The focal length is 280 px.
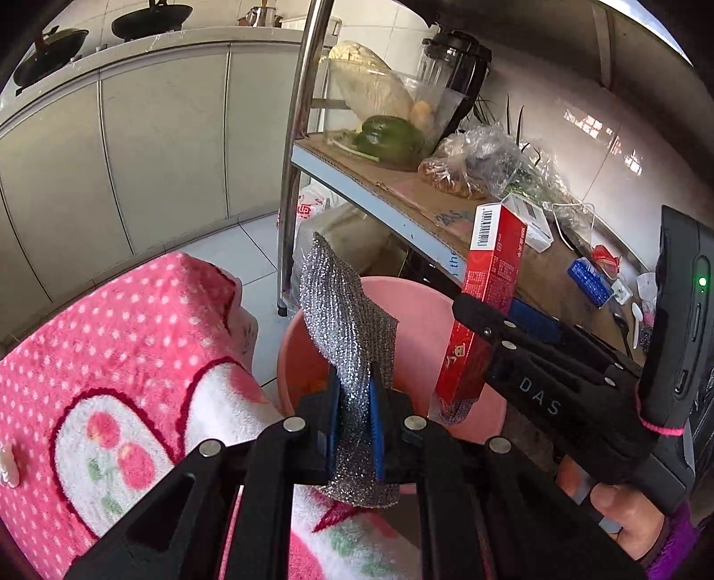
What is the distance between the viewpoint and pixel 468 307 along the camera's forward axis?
15.8 centimetres

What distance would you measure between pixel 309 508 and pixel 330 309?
110mm

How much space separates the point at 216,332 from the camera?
0.181 m

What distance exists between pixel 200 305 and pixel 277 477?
171mm

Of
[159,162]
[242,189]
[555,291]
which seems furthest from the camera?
[242,189]

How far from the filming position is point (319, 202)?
0.843m

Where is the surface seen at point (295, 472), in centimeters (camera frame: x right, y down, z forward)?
(-1.7, 4.7, 6.5)

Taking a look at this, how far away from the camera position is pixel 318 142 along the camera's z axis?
40.1 cm

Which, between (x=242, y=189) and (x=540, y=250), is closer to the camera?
(x=540, y=250)

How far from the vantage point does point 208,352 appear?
162 millimetres

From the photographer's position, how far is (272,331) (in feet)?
2.502

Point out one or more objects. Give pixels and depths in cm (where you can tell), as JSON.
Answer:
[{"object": "pink dotted blanket", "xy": [112, 357]}, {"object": "red carton", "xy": [487, 286], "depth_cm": 15.9}, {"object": "silver mesh scouring cloth", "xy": [344, 304]}, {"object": "pink bin", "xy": [415, 290], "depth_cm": 31.1}]

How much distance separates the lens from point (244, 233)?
100.4 centimetres

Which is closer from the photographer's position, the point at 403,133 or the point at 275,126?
the point at 403,133

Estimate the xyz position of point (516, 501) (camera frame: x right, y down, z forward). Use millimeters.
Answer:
(39, 48, 45)

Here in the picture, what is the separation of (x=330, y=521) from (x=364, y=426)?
7.3 centimetres

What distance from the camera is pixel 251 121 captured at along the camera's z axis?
2.373 feet

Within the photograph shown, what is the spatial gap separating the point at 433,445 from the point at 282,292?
0.673m
